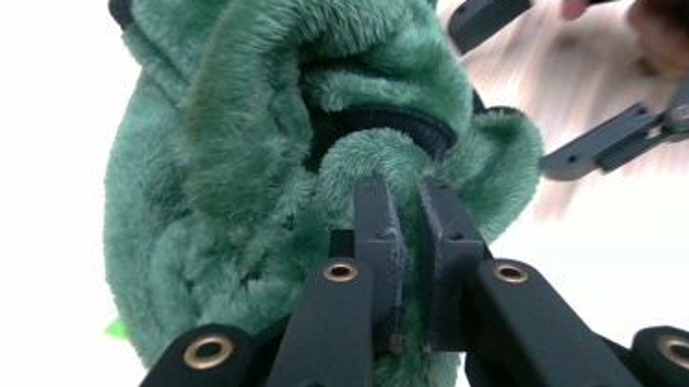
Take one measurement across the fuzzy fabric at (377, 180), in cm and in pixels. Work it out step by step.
Actual size ≈ 13.7 cm
Edge pixels: (108, 172), (534, 186)
Size in the image = √((534 − 108)² + (186 − 172)²) = 426 px
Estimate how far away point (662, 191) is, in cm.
19.8
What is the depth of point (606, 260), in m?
0.176
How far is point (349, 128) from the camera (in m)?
0.120
